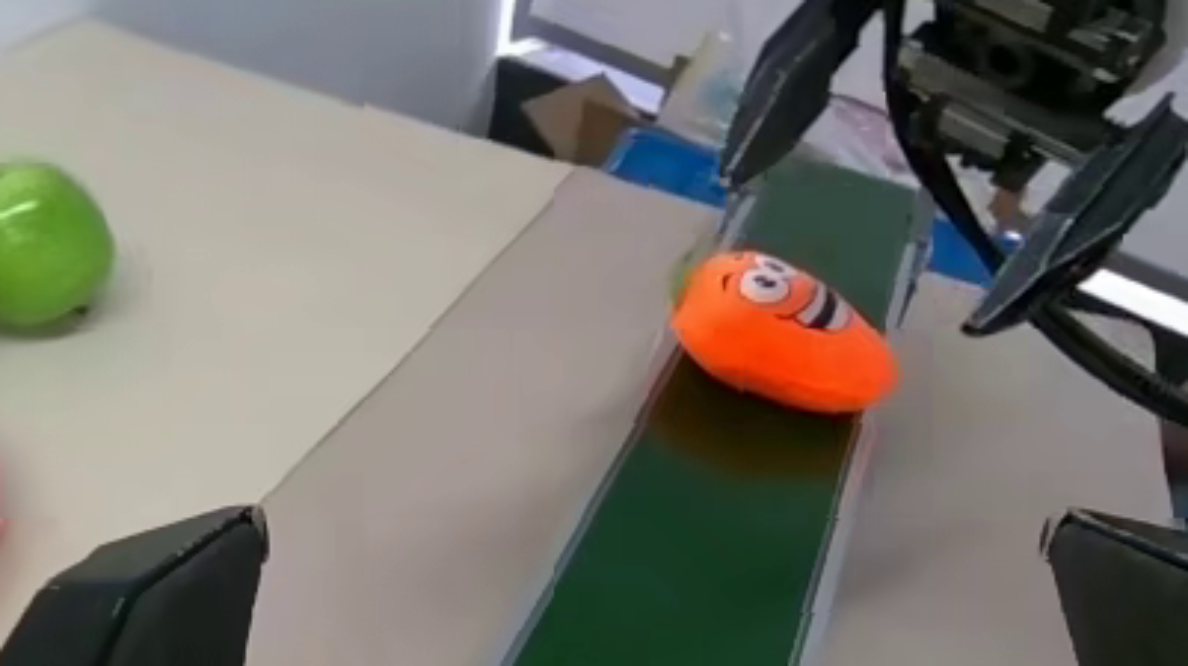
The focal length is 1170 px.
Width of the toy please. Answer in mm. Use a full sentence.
To grasp the toy, the gripper must open about 48 mm.
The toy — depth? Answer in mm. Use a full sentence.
The estimated depth of the toy from the camera is 421 mm.
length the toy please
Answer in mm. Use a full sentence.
Judging from the image, the toy is about 87 mm long.
